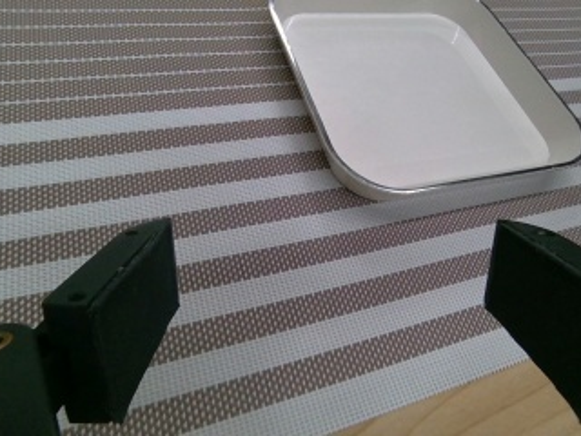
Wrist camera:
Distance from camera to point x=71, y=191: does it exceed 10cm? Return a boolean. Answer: True
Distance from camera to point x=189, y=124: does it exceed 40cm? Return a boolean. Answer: False
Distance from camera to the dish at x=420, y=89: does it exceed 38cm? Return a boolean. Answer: False
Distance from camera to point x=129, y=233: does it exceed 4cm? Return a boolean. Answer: True
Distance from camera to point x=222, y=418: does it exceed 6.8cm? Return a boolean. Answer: True
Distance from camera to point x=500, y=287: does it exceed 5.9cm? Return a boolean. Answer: True
